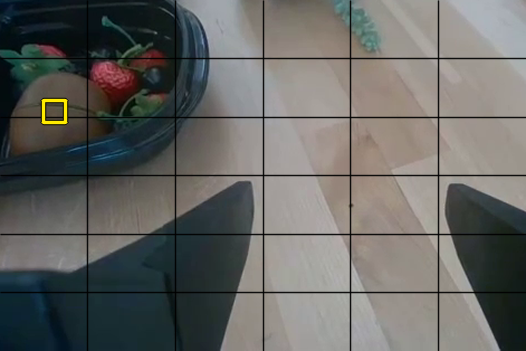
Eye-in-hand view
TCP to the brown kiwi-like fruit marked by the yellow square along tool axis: 4.2 inches
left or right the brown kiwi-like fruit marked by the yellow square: left
